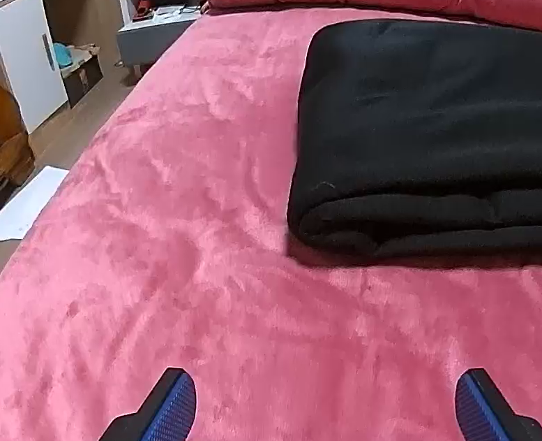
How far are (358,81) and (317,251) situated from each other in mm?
127

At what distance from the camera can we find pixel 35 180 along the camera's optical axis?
50.26 inches

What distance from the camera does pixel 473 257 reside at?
9.73 inches

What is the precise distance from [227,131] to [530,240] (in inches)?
10.41

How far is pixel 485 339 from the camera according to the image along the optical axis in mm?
203

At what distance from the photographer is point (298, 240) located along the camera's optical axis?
0.269 meters

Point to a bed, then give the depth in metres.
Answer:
(208,298), 0.242 metres

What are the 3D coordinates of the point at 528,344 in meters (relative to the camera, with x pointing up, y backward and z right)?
(-0.067, -0.197, 0.140)

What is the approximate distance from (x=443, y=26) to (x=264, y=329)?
0.299 metres

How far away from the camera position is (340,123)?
258mm

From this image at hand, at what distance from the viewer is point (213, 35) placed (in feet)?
2.035

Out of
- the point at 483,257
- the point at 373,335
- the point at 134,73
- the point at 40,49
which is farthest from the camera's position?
the point at 134,73

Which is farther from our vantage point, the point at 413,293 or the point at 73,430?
the point at 413,293

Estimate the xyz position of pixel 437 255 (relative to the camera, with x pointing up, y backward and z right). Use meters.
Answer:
(-0.021, -0.248, 0.102)

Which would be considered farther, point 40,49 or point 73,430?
point 40,49

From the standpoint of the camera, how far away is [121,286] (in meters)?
0.256

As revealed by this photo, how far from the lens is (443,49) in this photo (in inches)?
12.21

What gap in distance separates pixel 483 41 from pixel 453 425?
30.6cm
